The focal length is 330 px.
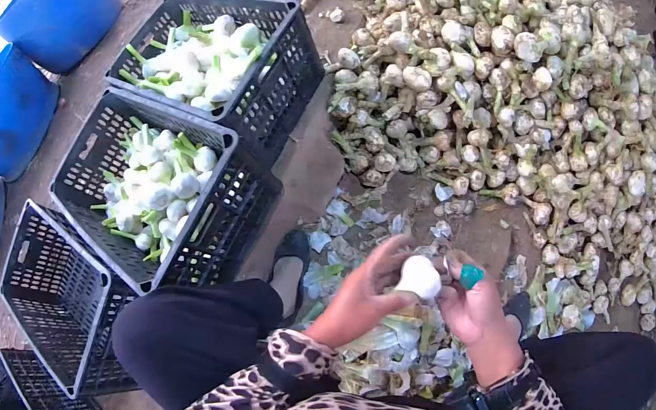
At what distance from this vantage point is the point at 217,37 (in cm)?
64.3

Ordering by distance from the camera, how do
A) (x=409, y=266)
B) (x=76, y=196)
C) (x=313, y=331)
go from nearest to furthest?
(x=313, y=331) → (x=409, y=266) → (x=76, y=196)

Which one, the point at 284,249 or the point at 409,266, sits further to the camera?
the point at 284,249

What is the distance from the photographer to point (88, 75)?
3.313 ft

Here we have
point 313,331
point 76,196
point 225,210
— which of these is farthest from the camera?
point 76,196

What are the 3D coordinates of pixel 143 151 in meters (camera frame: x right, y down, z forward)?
(-0.378, -0.106, 0.584)

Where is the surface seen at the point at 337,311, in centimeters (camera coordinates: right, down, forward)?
(1.2, 11.1, 32.9)

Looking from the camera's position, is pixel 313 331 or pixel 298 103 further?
pixel 298 103

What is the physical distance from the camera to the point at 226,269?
1.995 ft

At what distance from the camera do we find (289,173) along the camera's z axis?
717 mm

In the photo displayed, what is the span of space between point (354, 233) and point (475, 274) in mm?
424

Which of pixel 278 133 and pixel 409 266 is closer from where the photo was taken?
pixel 409 266

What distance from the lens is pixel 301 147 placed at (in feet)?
2.333

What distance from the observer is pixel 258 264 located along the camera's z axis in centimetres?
69.8

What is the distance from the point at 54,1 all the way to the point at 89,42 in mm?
303

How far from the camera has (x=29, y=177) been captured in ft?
2.776

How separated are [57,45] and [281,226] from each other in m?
1.339

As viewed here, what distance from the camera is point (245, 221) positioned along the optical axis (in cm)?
60.7

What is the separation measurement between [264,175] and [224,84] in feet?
0.624

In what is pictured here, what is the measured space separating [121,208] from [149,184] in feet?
0.362

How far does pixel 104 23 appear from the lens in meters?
1.051

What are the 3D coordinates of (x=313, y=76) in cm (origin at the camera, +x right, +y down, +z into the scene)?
(-2.7, -29.6, 70.8)

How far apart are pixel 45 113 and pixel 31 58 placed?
339mm
